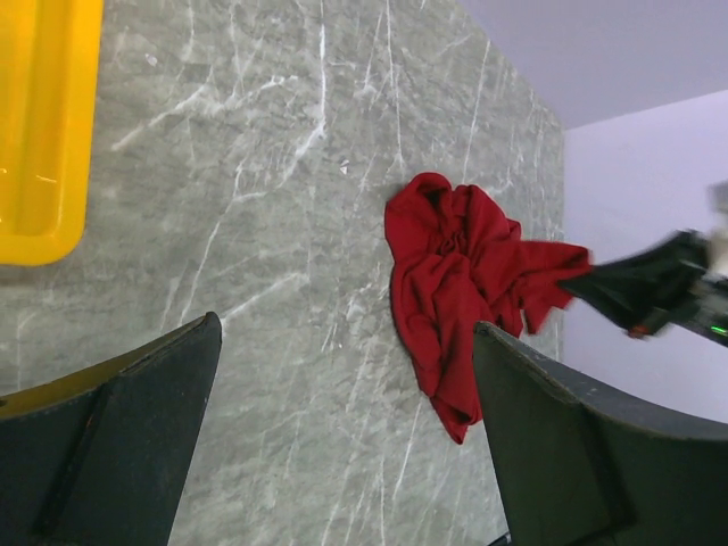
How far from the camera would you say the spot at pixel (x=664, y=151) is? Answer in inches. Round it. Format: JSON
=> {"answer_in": 31}
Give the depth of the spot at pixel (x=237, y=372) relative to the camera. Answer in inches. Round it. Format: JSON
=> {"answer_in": 12}
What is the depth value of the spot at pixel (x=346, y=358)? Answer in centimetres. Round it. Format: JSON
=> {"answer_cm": 40}
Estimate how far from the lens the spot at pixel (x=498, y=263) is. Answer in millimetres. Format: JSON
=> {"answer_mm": 457}
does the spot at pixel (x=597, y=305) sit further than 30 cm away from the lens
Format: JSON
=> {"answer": true}
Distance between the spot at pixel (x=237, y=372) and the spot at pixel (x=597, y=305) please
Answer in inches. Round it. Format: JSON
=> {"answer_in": 15}
